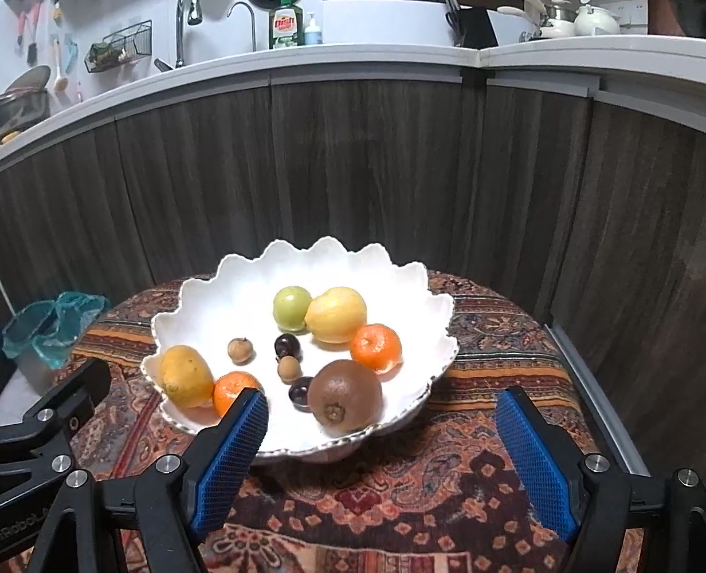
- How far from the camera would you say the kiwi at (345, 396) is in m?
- About 0.248 metres from the camera.
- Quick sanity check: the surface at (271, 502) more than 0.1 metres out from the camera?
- Yes.
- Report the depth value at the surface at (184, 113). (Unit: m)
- It's 0.655 metres away.
